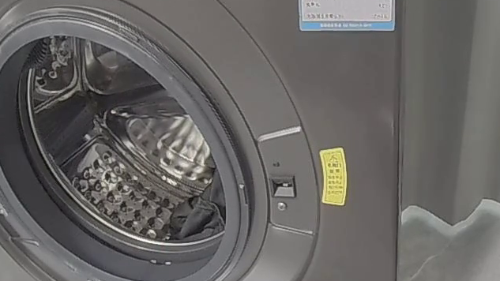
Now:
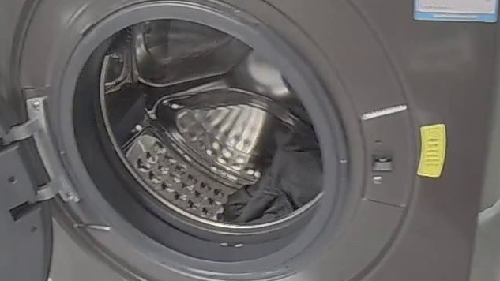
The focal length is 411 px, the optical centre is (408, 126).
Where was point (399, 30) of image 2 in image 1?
[284, 43]
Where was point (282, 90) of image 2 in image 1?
hidden
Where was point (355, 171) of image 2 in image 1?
[257, 196]
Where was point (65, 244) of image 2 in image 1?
[0, 257]
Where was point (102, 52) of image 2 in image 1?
[18, 67]
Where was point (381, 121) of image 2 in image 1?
[277, 143]
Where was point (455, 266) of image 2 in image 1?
out of view
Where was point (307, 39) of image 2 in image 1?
[193, 54]
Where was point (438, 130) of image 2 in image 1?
[337, 154]
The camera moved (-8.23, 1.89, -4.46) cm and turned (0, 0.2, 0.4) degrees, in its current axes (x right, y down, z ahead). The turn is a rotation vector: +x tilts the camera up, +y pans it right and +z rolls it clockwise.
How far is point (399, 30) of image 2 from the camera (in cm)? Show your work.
Same point in image 1: (284, 43)
Lens distortion: small
Corrected for the turn = (284, 43) rotated by (0, -0.2, -0.4) degrees = (282, 44)
Shift in x = 282 - 399 = -117 px
Pixels from centre = 282 - 408 = -126 px
Depth = (focal length × move right - pixels from centre × move ahead) / shift = (411 × (-8.23) - (-126) × (-4.46)) / (-117) = (-3382.53 - 561.96) / (-117) = -3944.49 / (-117) = 33.7 cm
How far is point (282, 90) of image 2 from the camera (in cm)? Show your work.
Same point in image 1: hidden, so can't triangulate
Estimated depth ≈ 64.1 cm
